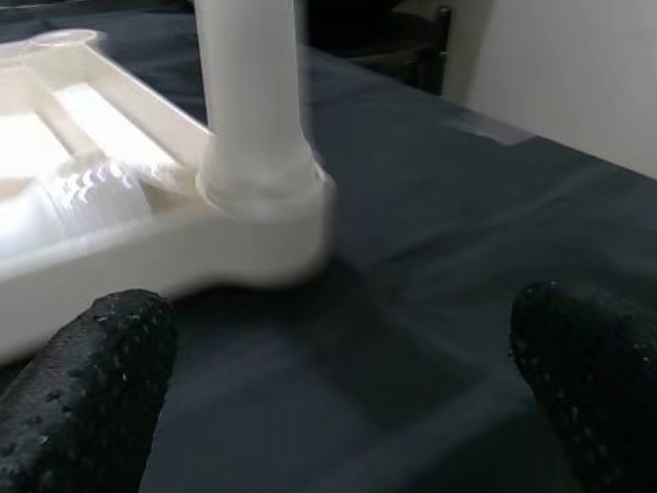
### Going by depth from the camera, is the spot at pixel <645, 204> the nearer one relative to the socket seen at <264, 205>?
nope

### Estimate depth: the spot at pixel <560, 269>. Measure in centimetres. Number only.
29.2

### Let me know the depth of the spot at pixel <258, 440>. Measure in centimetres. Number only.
20.1

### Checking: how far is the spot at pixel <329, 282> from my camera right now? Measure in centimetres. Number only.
27.7

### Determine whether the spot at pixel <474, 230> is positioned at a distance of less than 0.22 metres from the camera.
nope

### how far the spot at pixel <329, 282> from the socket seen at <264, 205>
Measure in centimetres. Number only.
5.3

